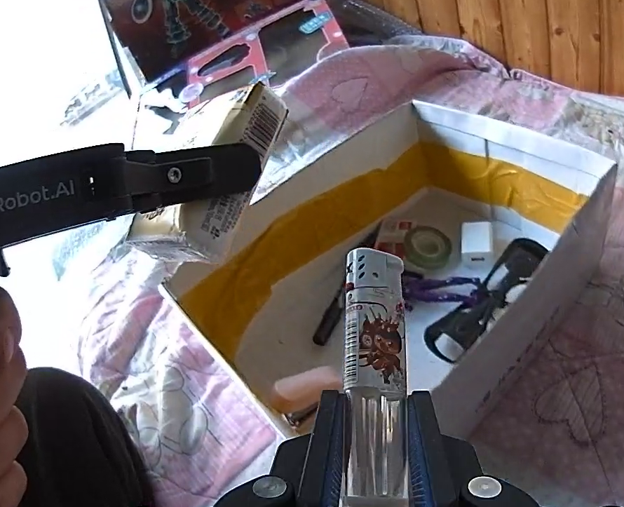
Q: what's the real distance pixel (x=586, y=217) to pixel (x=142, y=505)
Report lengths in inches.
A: approx. 15.8 in
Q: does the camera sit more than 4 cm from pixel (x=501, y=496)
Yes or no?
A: yes
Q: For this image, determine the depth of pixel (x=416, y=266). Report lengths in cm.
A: approx. 41.3 cm
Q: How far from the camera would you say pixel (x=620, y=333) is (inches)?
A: approx. 11.4 in
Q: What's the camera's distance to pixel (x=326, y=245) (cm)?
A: approx. 43.9 cm
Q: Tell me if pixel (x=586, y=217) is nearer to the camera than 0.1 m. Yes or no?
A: no
